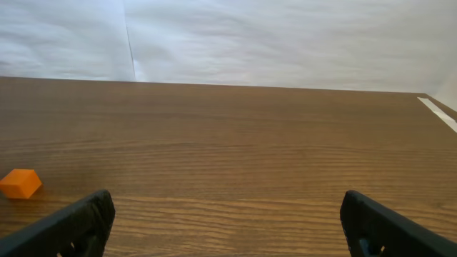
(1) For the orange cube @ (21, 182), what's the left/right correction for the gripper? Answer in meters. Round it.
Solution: Just about 0.26 metres to the left.
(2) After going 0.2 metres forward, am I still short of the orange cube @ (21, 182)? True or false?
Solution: False.
